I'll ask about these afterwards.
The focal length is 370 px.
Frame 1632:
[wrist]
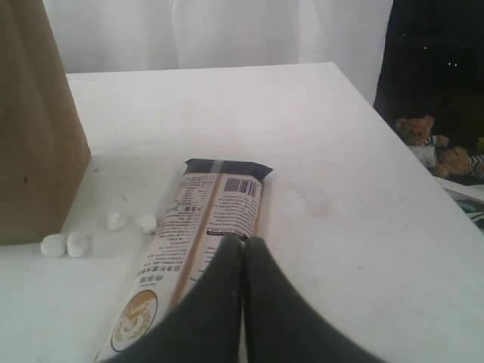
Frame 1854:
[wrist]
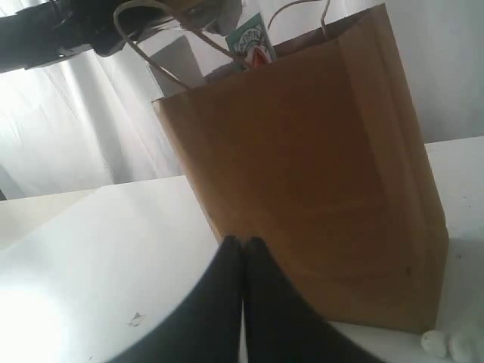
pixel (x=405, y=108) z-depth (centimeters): 35
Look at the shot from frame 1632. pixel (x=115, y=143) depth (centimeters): 50
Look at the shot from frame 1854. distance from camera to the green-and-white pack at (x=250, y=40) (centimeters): 30
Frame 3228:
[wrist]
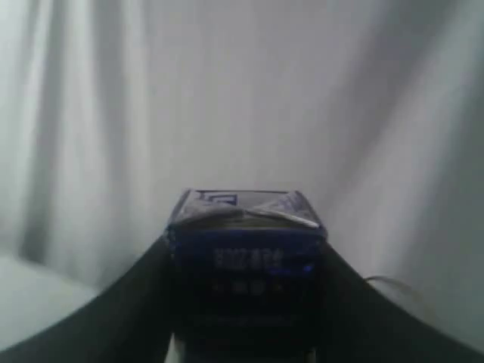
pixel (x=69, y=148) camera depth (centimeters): 110
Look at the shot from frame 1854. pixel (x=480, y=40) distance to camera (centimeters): 62
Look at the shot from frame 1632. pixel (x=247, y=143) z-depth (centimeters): 49
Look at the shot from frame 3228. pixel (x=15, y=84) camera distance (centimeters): 122
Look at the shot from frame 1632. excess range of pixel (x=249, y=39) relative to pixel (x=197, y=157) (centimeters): 27
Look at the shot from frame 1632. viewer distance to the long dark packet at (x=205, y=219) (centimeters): 33
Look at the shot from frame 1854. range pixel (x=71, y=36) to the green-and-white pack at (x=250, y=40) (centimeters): 15
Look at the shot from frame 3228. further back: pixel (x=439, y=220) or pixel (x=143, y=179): pixel (x=143, y=179)
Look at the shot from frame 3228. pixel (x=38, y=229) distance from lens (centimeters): 125
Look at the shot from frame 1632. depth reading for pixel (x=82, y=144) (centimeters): 44
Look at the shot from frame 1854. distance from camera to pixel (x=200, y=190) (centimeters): 36
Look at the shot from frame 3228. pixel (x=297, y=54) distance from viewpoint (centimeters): 66
